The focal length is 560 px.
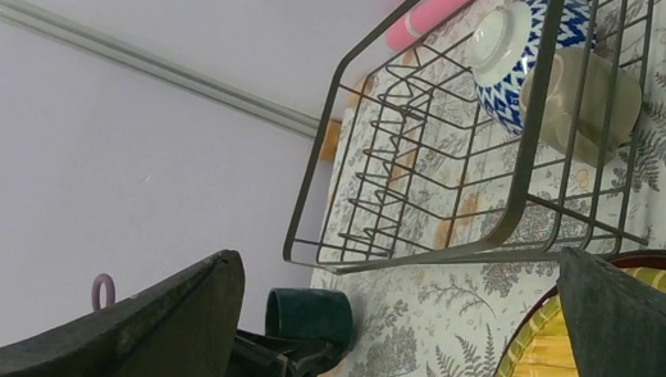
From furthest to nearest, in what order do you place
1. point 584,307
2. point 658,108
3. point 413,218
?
point 413,218 → point 658,108 → point 584,307

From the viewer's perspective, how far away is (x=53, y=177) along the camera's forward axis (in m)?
0.88

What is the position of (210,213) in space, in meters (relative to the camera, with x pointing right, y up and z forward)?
(-0.200, -0.042, 0.957)

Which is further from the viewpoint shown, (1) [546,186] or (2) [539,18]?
(1) [546,186]

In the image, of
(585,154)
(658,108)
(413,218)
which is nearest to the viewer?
(585,154)

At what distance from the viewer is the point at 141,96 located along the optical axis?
3.207 feet

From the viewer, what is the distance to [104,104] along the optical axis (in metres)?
0.95

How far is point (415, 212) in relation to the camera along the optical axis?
2.026 ft

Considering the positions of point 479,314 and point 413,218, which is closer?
point 479,314

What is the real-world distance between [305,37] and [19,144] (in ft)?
1.48

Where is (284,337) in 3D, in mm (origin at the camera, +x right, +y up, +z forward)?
(-49, -159, 598)

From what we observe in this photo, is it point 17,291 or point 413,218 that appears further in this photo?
point 17,291

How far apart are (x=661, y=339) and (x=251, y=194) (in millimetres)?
933

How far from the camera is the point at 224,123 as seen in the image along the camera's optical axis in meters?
1.02

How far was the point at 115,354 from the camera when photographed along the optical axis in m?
0.09

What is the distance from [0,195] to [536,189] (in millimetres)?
755

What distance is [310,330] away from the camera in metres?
0.61

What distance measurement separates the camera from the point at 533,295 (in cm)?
39.2

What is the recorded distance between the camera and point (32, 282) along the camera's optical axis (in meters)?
0.82

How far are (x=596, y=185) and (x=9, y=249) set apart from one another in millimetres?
800

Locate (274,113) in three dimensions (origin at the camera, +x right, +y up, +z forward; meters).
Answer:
(-0.103, 0.138, 1.049)

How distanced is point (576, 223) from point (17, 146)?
81.3 cm

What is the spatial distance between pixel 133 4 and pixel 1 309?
0.47 meters
